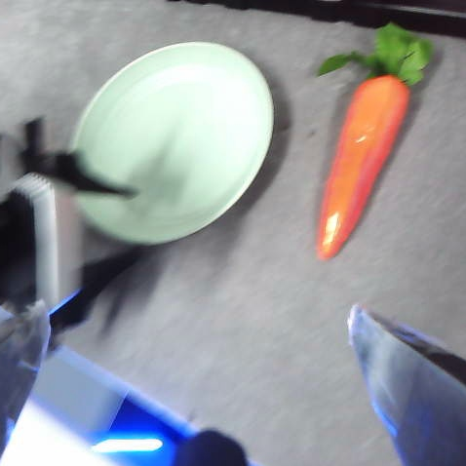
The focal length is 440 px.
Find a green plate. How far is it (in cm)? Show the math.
Position in the image: (176, 129)
Opposite edges: (90, 222), (250, 62)
Size in pixels = sqrt((250 - 90)**2 + (222 - 62)**2) = 226 px
Actual size ~ 20.5 cm
Distance = focal length * actual size / size in pixels = 440 * 20.5 / 226 = 39.9 cm
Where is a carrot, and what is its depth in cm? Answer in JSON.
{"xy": [375, 114], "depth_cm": 32.2}
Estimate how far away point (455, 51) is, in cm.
35.2
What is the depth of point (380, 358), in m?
0.113
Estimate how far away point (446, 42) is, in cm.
35.6
